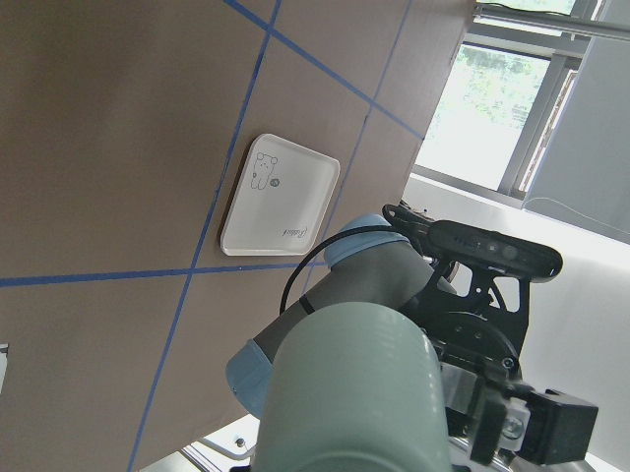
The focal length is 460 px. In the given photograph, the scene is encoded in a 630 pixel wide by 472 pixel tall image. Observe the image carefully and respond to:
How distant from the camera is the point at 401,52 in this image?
1.049m

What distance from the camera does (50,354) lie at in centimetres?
59.4

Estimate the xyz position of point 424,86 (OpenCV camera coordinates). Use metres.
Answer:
(0.296, -0.410, 1.232)

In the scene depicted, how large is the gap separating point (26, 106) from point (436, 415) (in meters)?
0.485

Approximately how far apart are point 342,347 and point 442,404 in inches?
1.82

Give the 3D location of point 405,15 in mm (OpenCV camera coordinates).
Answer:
(196, -486, 996)

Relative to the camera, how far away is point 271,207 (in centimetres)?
86.7

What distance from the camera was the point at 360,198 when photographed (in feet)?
3.869

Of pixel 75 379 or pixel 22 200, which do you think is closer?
pixel 22 200

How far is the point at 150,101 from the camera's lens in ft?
1.868

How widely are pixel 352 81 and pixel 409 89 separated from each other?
0.287 meters

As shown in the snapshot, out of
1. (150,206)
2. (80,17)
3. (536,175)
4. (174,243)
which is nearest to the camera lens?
(80,17)

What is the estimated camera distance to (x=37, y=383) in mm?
594

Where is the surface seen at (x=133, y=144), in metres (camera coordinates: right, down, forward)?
(-0.228, -0.118, 0.574)

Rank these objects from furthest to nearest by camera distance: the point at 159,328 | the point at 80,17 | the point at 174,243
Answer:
the point at 159,328 > the point at 174,243 > the point at 80,17

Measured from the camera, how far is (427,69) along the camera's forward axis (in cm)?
120.1

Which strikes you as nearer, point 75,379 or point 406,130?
point 75,379

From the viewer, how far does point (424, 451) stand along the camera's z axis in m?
0.143

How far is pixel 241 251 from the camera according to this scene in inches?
33.14

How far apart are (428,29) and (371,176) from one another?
0.379 m

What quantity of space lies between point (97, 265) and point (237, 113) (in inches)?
11.81

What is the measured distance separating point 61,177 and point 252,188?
13.07 inches

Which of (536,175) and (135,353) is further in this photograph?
(536,175)
